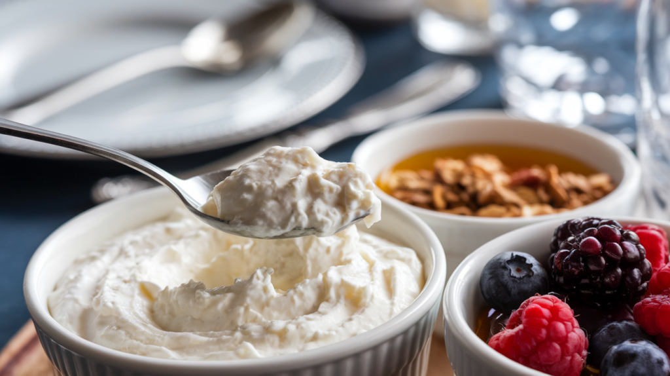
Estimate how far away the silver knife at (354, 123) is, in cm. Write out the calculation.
Opposite edges: (100, 201), (477, 69)
Actual size across the view ≈ 13.8 cm
Apparent size = √((477 − 100)² + (201 − 69)²) = 399 px
Focal length ≈ 1740 px
Distance from the camera = focal length × actual size ÷ apparent size = 1740 × 13.8 ÷ 399 = 60.2 cm
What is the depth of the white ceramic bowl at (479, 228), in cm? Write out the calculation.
Opposite edges: (352, 155), (639, 181)
Actual size across the view ≈ 8.3 cm
Apparent size = √((639 − 352)² + (181 − 155)²) = 288 px
Distance from the camera = focal length × actual size ÷ apparent size = 1740 × 8.3 ÷ 288 = 50.1 cm
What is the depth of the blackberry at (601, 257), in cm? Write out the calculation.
Opposite edges: (550, 266), (652, 267)
Actual size across the view ≈ 2.3 cm
Apparent size = √((652 − 550)² + (267 − 266)²) = 102 px
Distance from the camera = focal length × actual size ÷ apparent size = 1740 × 2.3 ÷ 102 = 39.2 cm
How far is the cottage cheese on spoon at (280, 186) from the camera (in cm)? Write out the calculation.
Opposite edges: (202, 207), (381, 207)
Actual size across the view ≈ 4.1 cm
Apparent size = 381 − 202 = 179 px
Distance from the camera = focal length × actual size ÷ apparent size = 1740 × 4.1 ÷ 179 = 39.9 cm
